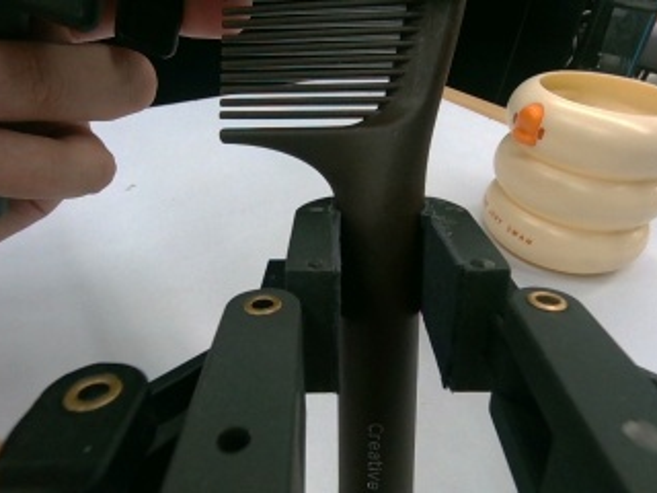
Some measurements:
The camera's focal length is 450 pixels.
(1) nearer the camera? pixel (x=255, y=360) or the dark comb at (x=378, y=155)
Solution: pixel (x=255, y=360)
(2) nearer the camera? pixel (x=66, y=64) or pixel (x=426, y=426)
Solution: pixel (x=66, y=64)
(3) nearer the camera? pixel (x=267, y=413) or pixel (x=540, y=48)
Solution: pixel (x=267, y=413)
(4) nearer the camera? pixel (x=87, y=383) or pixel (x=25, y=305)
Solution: pixel (x=87, y=383)
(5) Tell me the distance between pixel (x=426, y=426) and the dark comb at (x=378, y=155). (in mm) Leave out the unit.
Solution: 139
